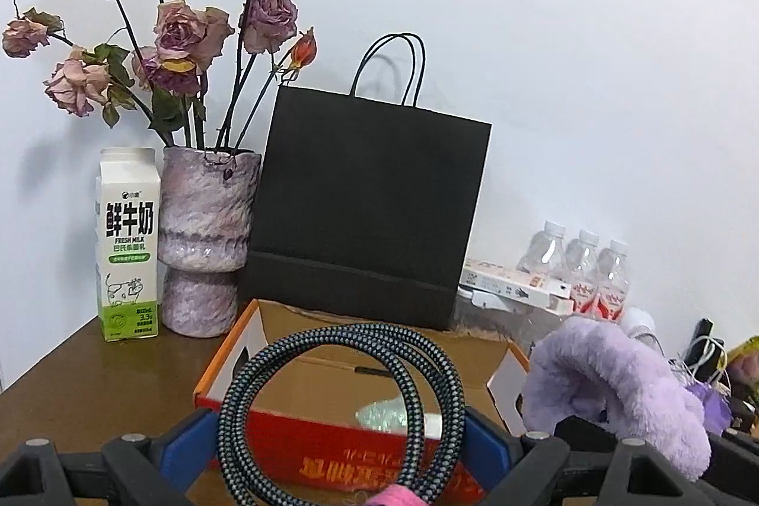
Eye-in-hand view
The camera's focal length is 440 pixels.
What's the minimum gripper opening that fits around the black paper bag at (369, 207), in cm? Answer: Approx. 25.5 cm
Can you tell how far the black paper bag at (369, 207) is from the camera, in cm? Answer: Approx. 50.0 cm
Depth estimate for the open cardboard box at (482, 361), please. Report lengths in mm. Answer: Approx. 540 mm
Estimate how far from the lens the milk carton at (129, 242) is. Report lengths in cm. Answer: Approx. 47.7 cm
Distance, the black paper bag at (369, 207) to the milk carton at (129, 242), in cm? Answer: Approx. 28.5 cm
